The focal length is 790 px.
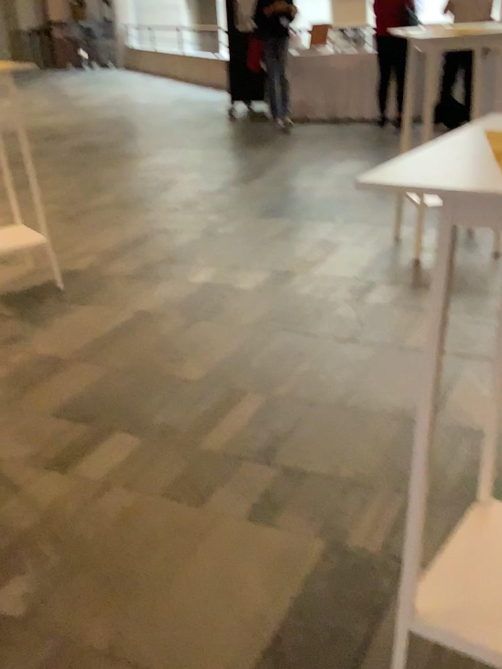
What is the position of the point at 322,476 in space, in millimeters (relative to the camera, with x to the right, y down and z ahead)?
(234, 465, 2571)

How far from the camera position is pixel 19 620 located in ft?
6.70

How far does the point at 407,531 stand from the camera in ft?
7.31

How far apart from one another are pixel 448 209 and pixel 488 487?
1.12 m

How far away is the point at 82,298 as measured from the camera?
426 cm

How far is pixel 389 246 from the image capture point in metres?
4.75

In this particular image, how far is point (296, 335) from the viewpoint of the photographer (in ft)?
11.9

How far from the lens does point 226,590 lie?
6.91ft

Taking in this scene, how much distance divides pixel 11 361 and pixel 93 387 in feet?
1.72

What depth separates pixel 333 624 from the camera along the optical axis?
6.47ft

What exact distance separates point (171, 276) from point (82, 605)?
2.65m

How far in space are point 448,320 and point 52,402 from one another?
5.90 ft

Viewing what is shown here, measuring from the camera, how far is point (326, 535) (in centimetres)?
229

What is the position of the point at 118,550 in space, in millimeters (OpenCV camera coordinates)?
(-387, 633, 2291)

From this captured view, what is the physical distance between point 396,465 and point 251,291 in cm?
180

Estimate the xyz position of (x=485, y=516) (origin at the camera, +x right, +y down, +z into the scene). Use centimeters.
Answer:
(55, 43, 186)

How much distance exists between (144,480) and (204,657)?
821 millimetres

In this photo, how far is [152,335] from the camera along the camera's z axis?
3.75 m
